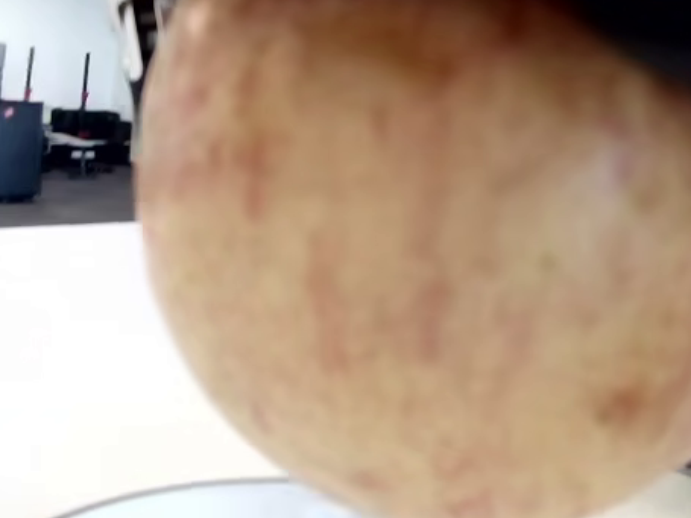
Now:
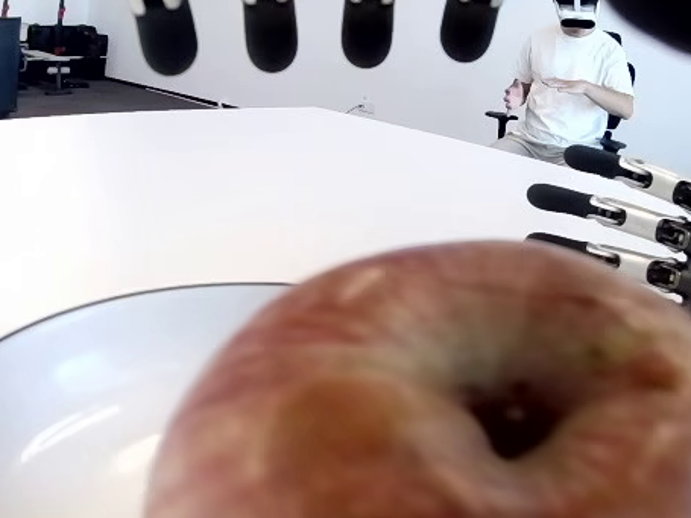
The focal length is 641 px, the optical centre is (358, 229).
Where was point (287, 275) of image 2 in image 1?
hidden
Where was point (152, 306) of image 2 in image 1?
[153, 510]
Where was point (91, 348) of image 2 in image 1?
out of view
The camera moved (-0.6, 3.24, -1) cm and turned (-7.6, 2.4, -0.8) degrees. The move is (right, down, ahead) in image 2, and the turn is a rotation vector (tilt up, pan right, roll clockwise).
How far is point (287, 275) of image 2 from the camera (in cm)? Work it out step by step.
In image 1: hidden, so can't triangulate
Depth ≈ 28.6 cm
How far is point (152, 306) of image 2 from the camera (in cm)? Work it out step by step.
In image 1: (153, 510)
Lens distortion: too large to triangulate
Depth ≈ 16.3 cm
